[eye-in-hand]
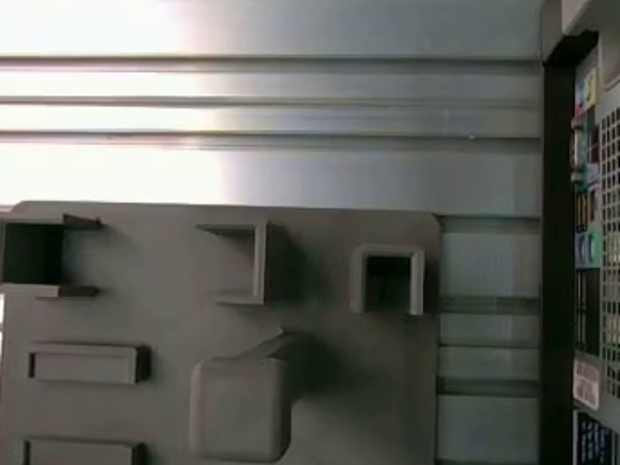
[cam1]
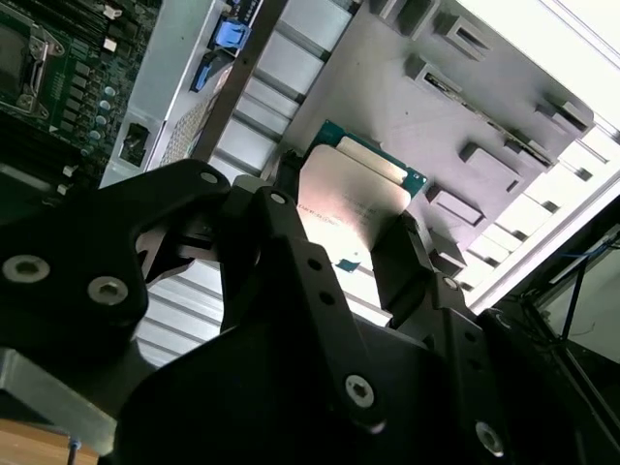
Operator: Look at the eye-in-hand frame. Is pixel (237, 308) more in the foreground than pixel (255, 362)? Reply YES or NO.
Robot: NO
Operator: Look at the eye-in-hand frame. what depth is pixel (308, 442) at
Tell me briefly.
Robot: The picture puts pixel (308, 442) at a depth of 13.5 inches.
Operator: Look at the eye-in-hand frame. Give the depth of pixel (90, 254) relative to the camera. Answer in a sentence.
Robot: The estimated depth of pixel (90, 254) from the camera is 14.2 inches.
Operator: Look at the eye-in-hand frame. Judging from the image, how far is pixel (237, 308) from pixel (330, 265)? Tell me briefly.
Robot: The distance from pixel (237, 308) to pixel (330, 265) is 2.0 inches.
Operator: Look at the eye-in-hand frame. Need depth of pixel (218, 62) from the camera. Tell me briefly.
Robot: In camera coordinates, pixel (218, 62) has a depth of 14.4 inches.
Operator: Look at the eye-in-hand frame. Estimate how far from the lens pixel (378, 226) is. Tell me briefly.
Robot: From the lens, pixel (378, 226) is about 13.7 inches away.
